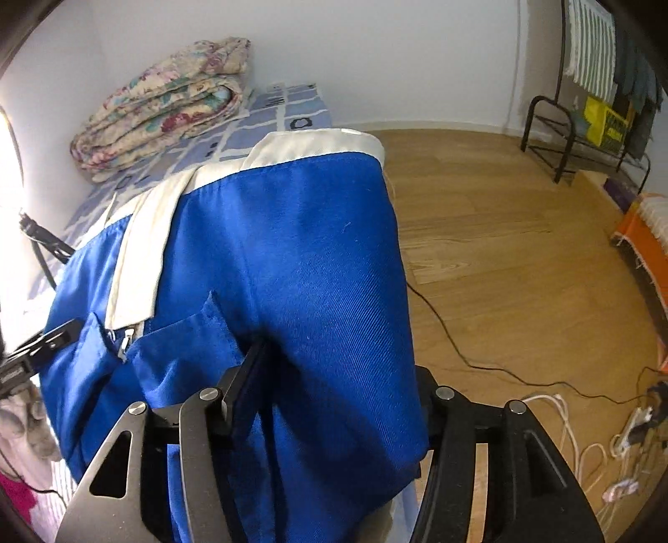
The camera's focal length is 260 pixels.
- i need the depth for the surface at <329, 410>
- 8.3 cm.
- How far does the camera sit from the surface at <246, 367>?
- 8.5 cm.
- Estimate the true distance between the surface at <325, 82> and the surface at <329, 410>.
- 126.5 cm.
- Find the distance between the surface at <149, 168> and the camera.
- 56.0 cm.
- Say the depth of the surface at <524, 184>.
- 80.7 cm.
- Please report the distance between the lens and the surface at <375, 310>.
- 8.6 cm.
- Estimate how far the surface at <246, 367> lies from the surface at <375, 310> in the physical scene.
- 5.0 cm.
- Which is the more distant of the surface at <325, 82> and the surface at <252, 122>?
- The surface at <325, 82>.
